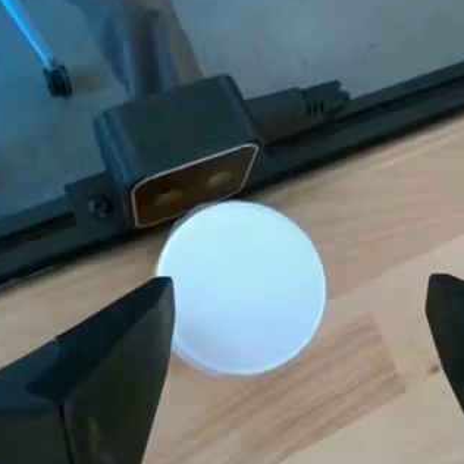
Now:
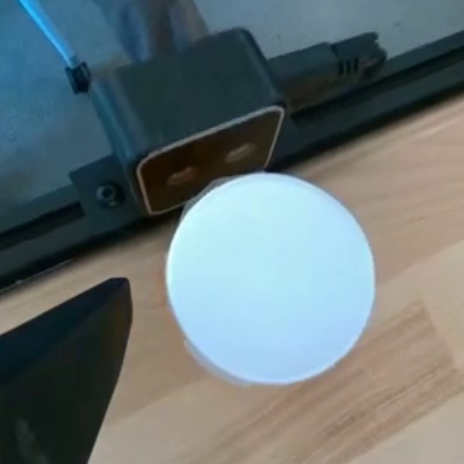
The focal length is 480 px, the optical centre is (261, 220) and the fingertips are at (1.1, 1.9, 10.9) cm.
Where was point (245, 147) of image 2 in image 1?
[224, 174]
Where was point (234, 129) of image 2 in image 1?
[215, 161]
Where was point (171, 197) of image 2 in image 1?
[156, 213]
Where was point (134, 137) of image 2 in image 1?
[130, 163]
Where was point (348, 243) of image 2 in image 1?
[305, 261]
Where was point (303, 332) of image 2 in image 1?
[266, 333]
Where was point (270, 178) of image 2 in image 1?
[244, 205]
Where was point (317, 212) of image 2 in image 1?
[282, 235]
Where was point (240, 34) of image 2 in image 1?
[223, 80]
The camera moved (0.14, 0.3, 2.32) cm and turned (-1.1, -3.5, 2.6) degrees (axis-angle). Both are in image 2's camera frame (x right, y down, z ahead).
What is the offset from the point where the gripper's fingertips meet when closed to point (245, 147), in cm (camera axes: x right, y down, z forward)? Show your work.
Same point in image 1: (224, 174)
Lens distortion: small
Corrected for the turn = (224, 174) rotated by (1.1, 3.5, -2.6) degrees = (251, 166)
Shift in y = 166 − 147 = 19 px
Pixels from centre = 166 − 220 = -54 px
Depth = (focal length × move down − pixels from centre × move ahead) / shift = (480 × 0.3 − (-54) × 2.32) / 19 = (144 − (-125.28)) / 19 = 269.28 / 19 = 14.2 cm
Right of the camera = (x − centre x) × depth / focal length = (245 − 261) × 14.2 / 480 = -0.5 cm
Down from the camera = (y − centre y) × depth / focal length = (147 − 220) × 14.2 / 480 = -2.2 cm
Offset = (right, down, depth) − fingertips = (-0.5, -2.2, 14.2) − (1.1, 1.9, 10.9) = (-1.6, -4.1, 3.3) cm
Is that point where the fingertips would close? no
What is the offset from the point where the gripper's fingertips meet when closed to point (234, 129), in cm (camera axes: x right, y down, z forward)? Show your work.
Same point in image 1: (215, 161)
Lens distortion: small
Corrected for the turn = (215, 161) rotated by (1.1, 3.5, -2.6) degrees = (242, 153)
Shift in y = 153 − 129 = 24 px
Pixels from centre = 153 − 220 = -67 px
Depth = (focal length × move down − pixels from centre × move ahead) / shift = (480 × 0.3 − (-67) × 2.32) / 24 = (144 − (-155.44)) / 24 = 299.44 / 24 = 12.5 cm
Right of the camera = (x − centre x) × depth / focal length = (234 − 261) × 12.5 / 480 = -0.7 cm
Down from the camera = (y − centre y) × depth / focal length = (129 − 220) × 12.5 / 480 = -2.4 cm
Offset = (right, down, depth) − fingertips = (-0.7, -2.4, 12.5) − (1.1, 1.9, 10.9) = (-1.8, -4.3, 1.6) cm
Is that point where the fingertips would close? no
